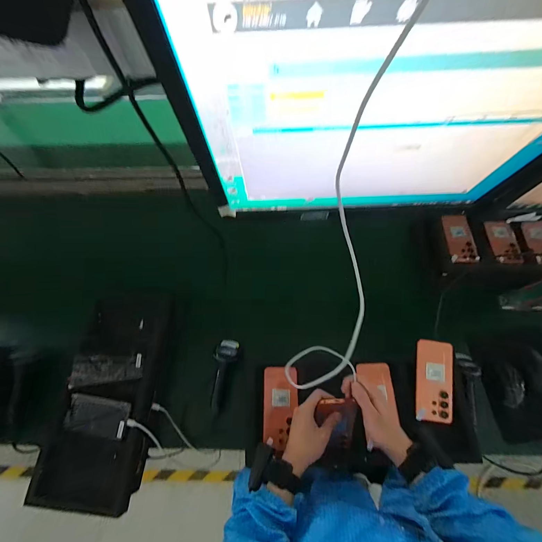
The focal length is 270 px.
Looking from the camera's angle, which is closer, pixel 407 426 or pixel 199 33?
pixel 199 33

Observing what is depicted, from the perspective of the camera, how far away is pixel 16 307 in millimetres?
773

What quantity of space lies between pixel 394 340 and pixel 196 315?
0.541 meters

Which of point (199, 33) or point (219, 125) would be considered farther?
point (219, 125)

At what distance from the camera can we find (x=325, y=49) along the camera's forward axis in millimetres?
178

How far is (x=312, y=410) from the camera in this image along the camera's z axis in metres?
0.498

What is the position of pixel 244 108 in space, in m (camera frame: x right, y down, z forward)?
(-0.021, -0.132, 0.223)

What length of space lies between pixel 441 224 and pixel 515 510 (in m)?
1.180

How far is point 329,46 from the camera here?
0.176 meters

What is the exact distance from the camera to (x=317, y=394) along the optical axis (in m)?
0.513

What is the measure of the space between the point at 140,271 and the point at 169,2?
719 mm

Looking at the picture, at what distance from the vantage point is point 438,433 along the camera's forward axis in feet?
1.921

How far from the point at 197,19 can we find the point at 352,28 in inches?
3.64

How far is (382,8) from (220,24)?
0.308 feet

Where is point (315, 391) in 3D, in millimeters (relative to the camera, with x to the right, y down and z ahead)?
(85, 228, 515)

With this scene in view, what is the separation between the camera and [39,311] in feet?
2.672

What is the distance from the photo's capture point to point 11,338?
29.83 inches

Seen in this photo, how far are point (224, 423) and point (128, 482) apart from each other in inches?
9.00

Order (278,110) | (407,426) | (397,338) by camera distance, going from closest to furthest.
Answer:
(278,110) → (407,426) → (397,338)

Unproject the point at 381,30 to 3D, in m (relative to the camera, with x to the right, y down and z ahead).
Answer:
(0.068, -0.147, 0.167)

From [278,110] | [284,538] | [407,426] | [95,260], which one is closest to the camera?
[278,110]

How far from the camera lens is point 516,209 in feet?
1.231
